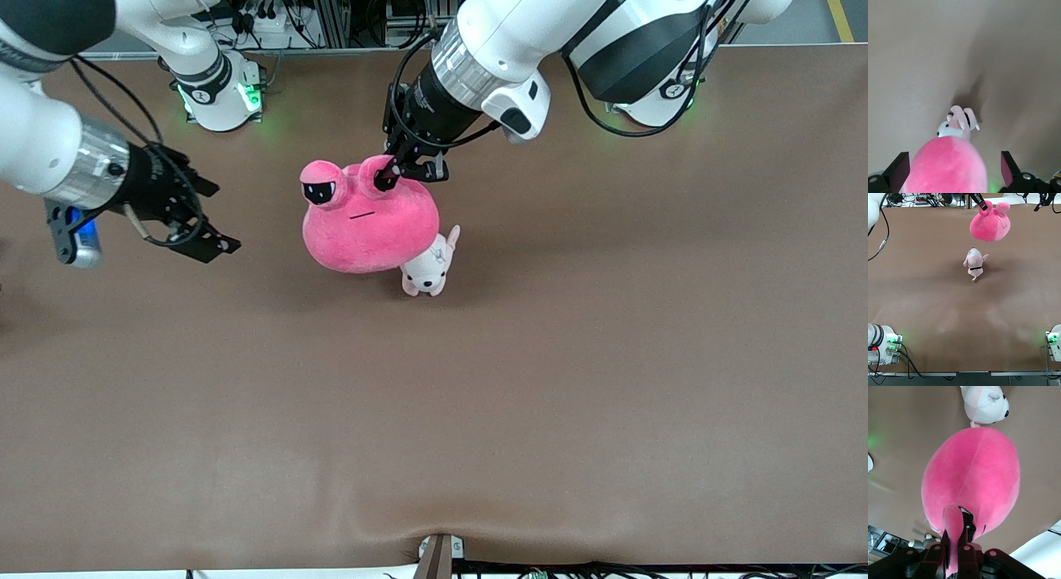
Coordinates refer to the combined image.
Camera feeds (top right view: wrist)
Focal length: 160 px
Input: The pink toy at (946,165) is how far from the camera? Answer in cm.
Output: 20.5
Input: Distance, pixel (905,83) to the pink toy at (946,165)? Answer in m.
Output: 0.460
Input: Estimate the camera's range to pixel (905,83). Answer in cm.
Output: 59.4
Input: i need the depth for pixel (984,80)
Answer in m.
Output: 0.588
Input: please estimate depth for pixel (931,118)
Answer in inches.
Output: 26.4
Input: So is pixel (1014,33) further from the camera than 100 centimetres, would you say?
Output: No
